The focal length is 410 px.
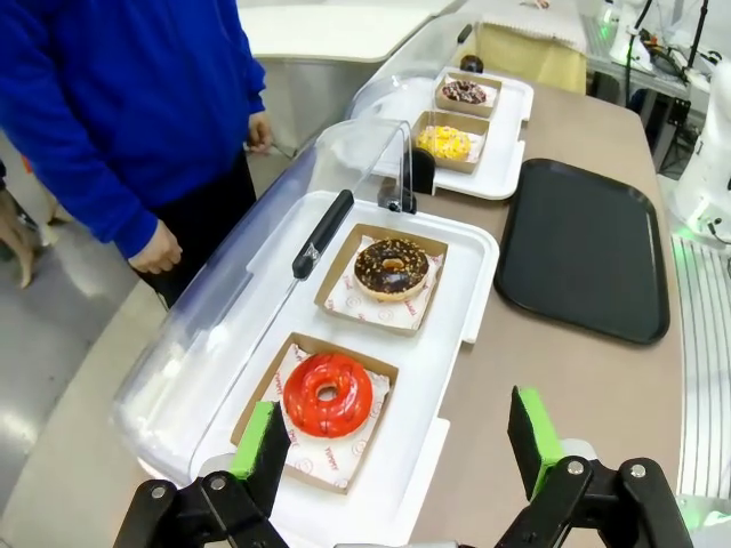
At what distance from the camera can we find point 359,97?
0.602 m

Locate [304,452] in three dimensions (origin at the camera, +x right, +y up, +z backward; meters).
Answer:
(-0.063, -0.178, -0.400)

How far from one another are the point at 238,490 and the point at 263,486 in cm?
1.9

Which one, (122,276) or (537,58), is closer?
(537,58)

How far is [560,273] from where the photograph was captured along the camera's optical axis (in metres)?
0.537

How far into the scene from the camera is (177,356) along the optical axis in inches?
11.42

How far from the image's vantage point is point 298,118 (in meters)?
1.986

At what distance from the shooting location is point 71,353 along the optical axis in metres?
1.515

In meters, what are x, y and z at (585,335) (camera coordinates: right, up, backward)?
(0.280, -0.070, -0.473)

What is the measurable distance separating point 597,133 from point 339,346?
72.9cm

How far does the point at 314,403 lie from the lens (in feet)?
1.306

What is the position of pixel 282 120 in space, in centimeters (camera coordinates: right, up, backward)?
(-43.8, 84.7, -205.8)

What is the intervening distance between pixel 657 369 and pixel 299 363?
447 millimetres

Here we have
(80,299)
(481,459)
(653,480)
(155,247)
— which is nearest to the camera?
(653,480)

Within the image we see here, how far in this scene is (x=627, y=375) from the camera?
43.4 cm

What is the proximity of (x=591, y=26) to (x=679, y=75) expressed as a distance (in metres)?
0.533

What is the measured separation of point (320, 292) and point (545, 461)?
41.8cm

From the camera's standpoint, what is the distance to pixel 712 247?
71.4cm

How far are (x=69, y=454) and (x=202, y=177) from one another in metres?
1.283

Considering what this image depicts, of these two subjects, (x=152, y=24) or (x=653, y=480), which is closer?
(x=653, y=480)

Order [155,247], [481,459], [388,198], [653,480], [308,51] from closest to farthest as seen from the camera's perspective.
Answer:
[653,480] → [481,459] → [388,198] → [155,247] → [308,51]

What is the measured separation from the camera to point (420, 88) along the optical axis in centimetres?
56.7
